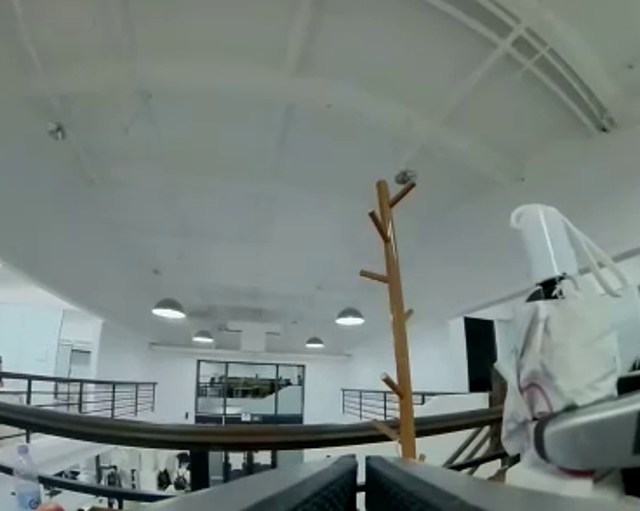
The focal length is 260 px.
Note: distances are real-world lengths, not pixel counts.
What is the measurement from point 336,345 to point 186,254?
4170 millimetres

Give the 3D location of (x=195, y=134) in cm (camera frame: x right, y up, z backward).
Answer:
(-135.8, 136.7, -284.2)

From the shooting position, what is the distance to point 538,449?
7.8 centimetres

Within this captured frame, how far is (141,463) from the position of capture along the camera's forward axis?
5.471 m

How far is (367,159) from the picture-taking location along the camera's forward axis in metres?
3.136

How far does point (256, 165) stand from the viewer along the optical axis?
327.8 centimetres

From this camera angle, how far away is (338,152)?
307.7 cm

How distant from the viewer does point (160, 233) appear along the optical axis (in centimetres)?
413.1

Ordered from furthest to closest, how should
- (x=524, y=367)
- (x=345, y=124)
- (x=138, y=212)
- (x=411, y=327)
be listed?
1. (x=411, y=327)
2. (x=138, y=212)
3. (x=345, y=124)
4. (x=524, y=367)

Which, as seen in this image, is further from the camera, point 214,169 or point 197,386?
point 197,386

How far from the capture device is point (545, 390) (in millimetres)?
92

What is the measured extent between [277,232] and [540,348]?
429.9 cm

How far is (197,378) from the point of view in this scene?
20.263 feet

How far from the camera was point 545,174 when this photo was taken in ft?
8.499

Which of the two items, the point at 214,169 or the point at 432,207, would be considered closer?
the point at 214,169

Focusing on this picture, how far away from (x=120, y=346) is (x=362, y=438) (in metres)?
7.013

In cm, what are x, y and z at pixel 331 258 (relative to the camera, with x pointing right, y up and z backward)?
(20.3, -4.2, -488.7)

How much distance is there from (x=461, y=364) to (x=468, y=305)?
1.116 m

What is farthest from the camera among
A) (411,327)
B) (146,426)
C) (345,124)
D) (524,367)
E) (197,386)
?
(197,386)

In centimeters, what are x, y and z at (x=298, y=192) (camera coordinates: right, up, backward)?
(-29.3, 85.3, -363.4)

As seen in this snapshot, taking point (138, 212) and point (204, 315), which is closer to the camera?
point (138, 212)

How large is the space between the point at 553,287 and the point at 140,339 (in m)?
8.270

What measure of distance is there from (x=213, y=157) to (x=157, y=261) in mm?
2652
